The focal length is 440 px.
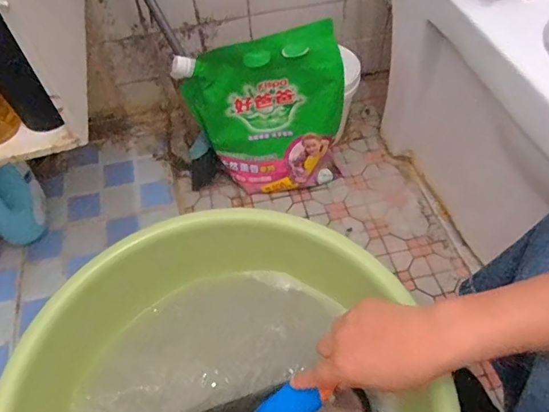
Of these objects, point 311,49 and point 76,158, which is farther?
point 76,158

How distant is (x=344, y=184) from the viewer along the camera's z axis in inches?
38.18

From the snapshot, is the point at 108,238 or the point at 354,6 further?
the point at 354,6

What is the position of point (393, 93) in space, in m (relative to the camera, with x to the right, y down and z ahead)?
(0.252, -0.237, 0.940)

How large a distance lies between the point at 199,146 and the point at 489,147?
1.760 ft

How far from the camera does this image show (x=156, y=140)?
3.452 ft

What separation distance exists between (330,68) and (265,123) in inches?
6.18

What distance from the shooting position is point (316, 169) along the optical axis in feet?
3.10

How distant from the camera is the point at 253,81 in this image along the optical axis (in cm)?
77.3

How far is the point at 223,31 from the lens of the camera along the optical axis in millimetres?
983

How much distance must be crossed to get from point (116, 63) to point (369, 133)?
0.60m

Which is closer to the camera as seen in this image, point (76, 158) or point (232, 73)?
point (232, 73)

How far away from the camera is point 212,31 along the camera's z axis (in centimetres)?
97.5

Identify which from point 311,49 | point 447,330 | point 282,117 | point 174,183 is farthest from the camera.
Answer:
point 174,183

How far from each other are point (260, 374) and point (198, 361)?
0.08 metres

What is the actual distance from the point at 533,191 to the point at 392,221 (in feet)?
0.97

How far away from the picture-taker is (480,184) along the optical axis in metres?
0.78

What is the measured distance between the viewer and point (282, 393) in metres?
0.43

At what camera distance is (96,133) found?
1.05 meters

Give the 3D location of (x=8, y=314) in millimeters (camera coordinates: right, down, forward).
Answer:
(-471, 193, 789)

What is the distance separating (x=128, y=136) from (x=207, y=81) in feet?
1.21

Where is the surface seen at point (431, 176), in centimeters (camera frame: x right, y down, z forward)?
(32.9, -6.2, 93.3)

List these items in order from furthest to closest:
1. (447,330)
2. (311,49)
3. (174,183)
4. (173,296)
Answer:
(174,183) > (311,49) > (173,296) > (447,330)
